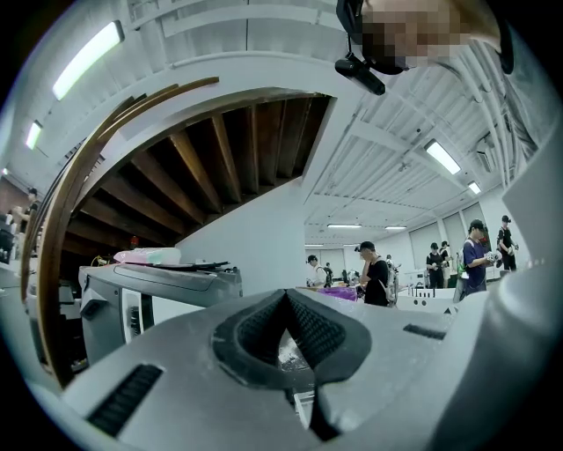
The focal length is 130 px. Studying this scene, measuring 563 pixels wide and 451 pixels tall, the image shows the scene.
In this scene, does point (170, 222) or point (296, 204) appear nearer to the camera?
point (170, 222)

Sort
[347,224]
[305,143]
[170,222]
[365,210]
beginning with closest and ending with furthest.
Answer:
[170,222] → [305,143] → [365,210] → [347,224]

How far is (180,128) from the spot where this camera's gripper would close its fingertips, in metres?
0.953

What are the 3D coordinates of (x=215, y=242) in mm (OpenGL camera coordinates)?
(-881, -239, -1606)

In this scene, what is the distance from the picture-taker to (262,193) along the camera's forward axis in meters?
1.844

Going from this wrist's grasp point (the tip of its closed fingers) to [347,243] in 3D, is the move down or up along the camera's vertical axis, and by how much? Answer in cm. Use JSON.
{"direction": "down", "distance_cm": 68.4}

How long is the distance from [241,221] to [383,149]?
2.331 metres

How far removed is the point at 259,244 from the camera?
5.614 feet

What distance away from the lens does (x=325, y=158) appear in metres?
1.552

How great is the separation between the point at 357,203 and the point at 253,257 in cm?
283.1

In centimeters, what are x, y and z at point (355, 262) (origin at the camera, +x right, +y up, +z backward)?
(284.4, -147.7, -471.2)

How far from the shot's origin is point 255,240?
171.6 centimetres

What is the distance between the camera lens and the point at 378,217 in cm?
380.3

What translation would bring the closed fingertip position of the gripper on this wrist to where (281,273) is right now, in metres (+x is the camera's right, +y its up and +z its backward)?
(-0.033, -0.591, -1.566)

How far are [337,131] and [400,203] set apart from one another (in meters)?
3.389

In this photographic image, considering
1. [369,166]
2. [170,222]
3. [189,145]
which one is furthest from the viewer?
[369,166]

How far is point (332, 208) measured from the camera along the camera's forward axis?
336.9cm

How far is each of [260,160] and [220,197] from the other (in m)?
0.671

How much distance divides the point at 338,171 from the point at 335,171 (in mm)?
46

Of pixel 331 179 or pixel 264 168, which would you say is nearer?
pixel 264 168

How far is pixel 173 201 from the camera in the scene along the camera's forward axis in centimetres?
95.9

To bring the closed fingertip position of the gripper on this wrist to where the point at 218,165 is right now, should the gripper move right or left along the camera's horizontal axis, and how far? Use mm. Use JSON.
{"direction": "left", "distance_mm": 567}

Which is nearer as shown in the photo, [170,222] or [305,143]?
[170,222]

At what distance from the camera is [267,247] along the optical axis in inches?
68.05

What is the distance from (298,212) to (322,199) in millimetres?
1266

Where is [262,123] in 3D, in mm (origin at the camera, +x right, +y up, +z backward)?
(-176, 869, -980)

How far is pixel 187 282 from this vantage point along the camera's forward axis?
0.355 metres
